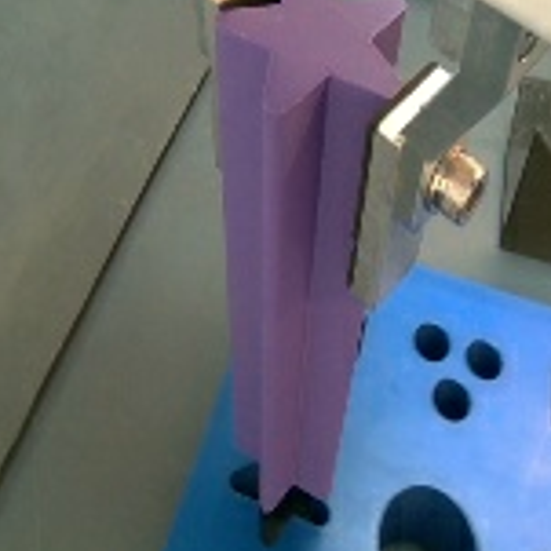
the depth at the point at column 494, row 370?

~29.8 cm

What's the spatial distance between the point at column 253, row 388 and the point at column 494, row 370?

~16.3 cm

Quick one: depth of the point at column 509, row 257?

~38.9 cm

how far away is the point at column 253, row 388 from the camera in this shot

~19.1 cm

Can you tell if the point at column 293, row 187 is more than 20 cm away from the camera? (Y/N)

N

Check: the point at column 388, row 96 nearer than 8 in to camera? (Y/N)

Y

